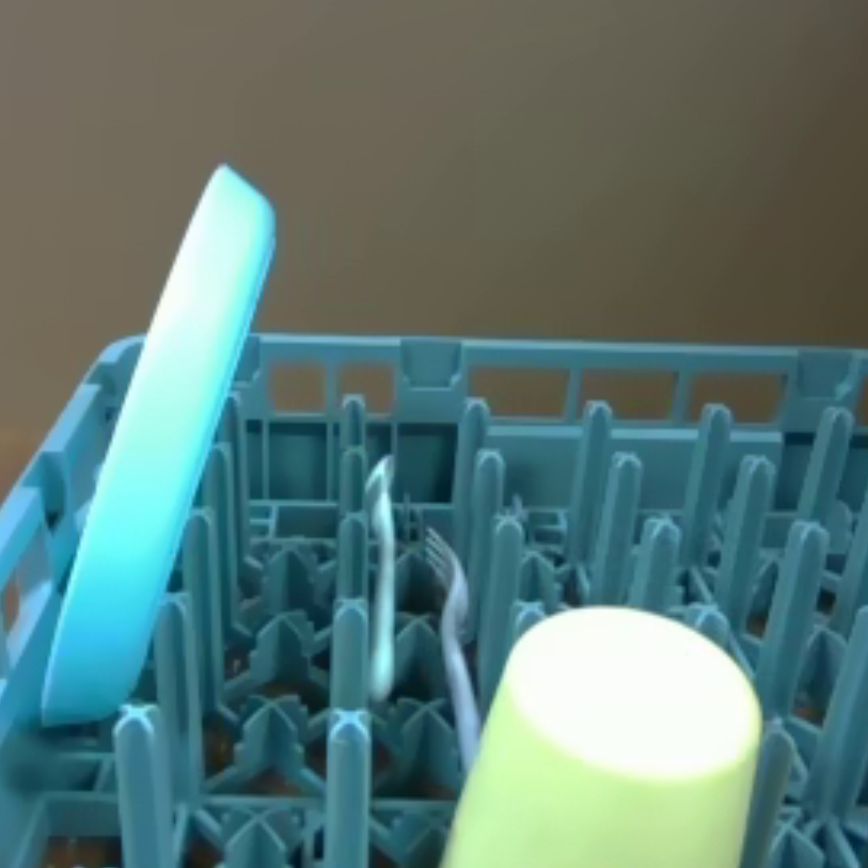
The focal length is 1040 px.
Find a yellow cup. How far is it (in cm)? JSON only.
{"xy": [610, 786], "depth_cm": 21.6}
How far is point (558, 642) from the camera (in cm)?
24.5
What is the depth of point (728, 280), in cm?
59.6
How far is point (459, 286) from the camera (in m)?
0.599
